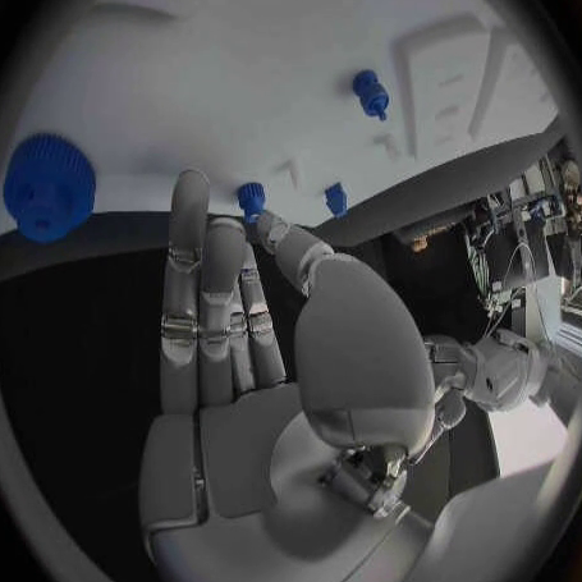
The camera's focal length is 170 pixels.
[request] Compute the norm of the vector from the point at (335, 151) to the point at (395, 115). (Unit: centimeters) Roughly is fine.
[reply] 5 cm.
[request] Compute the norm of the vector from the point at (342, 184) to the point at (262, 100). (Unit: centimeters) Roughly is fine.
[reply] 12 cm.
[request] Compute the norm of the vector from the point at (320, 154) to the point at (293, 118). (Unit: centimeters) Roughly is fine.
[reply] 4 cm.
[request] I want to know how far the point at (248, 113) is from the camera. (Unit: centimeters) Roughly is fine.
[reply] 6 cm.
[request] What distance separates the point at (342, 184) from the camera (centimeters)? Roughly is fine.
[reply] 16 cm.
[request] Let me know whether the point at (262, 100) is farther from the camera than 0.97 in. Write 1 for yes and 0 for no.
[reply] 1
